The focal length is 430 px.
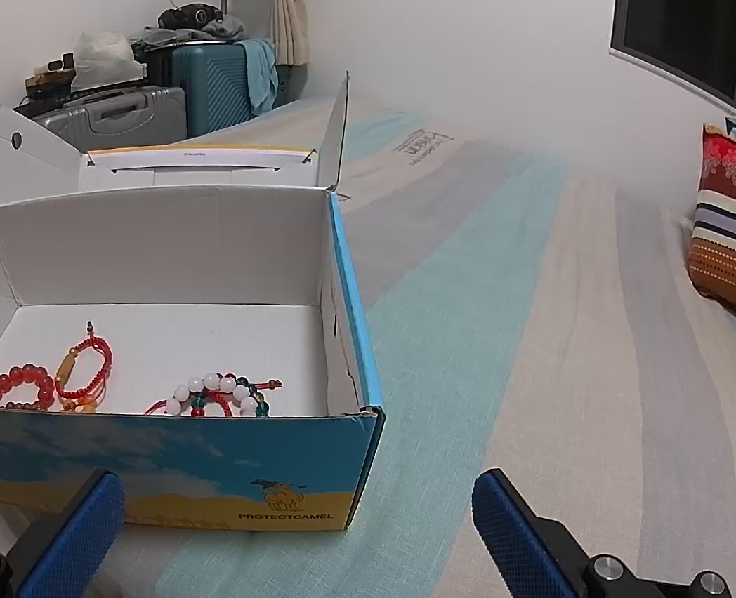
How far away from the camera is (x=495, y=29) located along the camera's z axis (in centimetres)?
107.3

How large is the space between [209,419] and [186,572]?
12.2 centimetres

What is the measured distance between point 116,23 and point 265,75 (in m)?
0.501

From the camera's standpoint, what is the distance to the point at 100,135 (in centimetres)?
79.7

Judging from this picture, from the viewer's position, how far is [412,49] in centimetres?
119.9

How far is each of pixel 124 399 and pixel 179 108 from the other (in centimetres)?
97.2

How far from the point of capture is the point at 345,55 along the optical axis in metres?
1.286

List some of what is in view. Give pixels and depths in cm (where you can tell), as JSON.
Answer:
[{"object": "open shoe box", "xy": [166, 460], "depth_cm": 17.1}, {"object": "red bead bracelet", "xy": [22, 384]}, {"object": "red cord bracelet", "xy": [85, 366]}, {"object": "striped bed", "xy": [538, 390], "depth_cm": 36.4}, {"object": "white bead bracelet", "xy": [215, 394]}]

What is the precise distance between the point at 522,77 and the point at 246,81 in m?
0.816

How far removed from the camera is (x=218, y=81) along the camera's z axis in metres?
1.068

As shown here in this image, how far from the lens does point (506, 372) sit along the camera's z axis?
1.237ft

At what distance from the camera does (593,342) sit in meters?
0.455

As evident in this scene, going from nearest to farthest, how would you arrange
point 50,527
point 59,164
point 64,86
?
point 50,527, point 59,164, point 64,86

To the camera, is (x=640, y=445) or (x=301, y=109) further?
(x=301, y=109)

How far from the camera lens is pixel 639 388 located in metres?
0.395

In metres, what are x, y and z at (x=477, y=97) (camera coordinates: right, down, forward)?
(0.346, -0.614, 1.192)

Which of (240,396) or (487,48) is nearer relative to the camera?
(240,396)

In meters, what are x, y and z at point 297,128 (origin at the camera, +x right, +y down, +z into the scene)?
(-0.171, -0.454, 1.067)
